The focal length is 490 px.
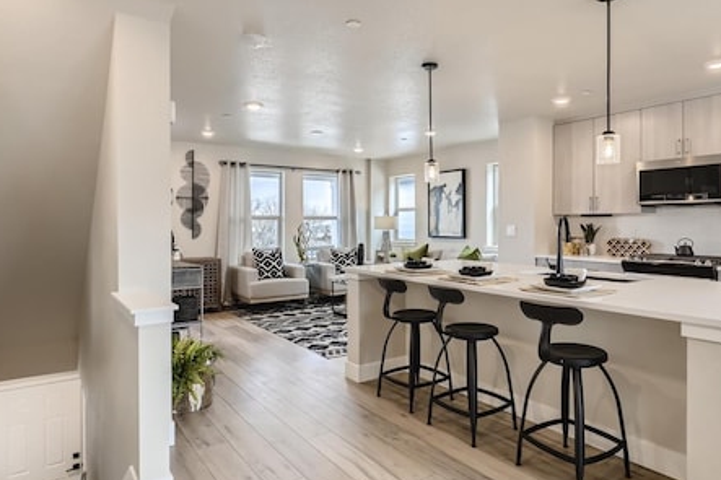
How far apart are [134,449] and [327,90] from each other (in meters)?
3.18

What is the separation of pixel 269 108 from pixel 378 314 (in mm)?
2548

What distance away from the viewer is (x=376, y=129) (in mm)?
6272

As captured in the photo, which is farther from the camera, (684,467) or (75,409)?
(75,409)

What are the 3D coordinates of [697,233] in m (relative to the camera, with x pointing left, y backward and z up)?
(-3.40, -4.71, 0.07)

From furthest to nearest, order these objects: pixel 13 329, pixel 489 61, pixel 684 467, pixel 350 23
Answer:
pixel 13 329, pixel 489 61, pixel 350 23, pixel 684 467

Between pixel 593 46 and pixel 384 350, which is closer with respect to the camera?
pixel 593 46

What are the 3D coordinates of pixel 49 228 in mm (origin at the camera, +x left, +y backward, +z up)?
(2396, -3987, 97)

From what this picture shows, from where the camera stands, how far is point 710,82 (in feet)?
13.1

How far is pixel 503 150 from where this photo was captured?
19.2ft

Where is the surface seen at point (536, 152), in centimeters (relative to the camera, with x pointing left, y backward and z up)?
(-204, -549, 102)

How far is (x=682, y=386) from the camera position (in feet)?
7.86

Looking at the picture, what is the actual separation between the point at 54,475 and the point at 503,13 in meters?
5.28

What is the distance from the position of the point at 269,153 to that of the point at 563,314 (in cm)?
674

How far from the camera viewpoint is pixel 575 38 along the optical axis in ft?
10.1

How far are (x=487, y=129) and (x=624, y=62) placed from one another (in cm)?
284

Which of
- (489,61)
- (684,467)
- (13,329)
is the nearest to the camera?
(684,467)

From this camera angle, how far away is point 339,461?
2767 mm

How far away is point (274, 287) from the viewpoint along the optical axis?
24.6ft

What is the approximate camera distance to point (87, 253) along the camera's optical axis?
14.0 feet

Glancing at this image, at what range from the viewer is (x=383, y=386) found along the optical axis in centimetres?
394

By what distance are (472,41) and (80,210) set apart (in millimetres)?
3194

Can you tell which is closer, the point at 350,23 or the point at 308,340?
the point at 350,23
